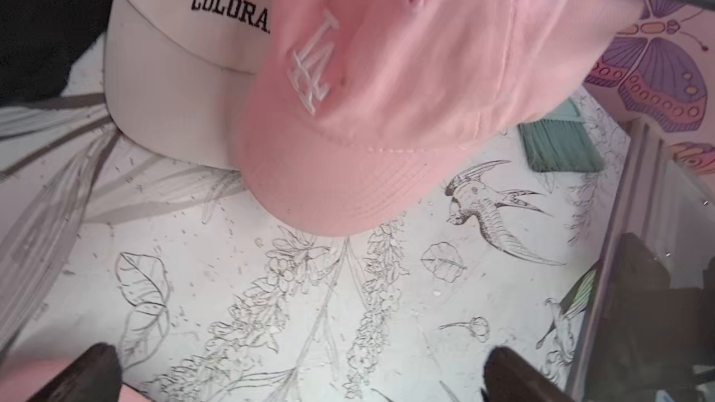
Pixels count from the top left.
Relative to my fingertips, how far to the side is the white embroidered monogram @ (311,60)? Reply in plain English.
=> Just about 0.3 cm to the right.
In a straight line, how far is the pink cap @ (434,39) from the fingertips? Reply in plain English.
=> 9.7 cm from the fingertips.
Tool tip moves 5 cm along its heading. Still short of the white embroidered monogram @ (311,60) afterwards? Answer yes or no.
=> yes
Up or down, and how much, to bring the fingers in line with the white embroidered monogram @ (311,60) in the wrist camera picture? Reply in plain English.
=> Nudge it 5.4 cm up.
